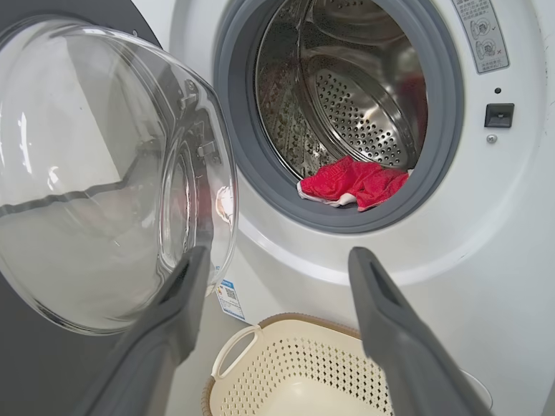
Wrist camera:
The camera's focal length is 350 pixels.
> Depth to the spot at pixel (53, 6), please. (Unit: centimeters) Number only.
29.8
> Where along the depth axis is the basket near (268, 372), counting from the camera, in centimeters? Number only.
61.6
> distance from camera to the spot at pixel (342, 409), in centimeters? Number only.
58.4
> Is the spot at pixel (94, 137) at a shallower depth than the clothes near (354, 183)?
yep
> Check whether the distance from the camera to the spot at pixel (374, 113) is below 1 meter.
yep
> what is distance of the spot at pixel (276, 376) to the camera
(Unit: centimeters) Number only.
62.9
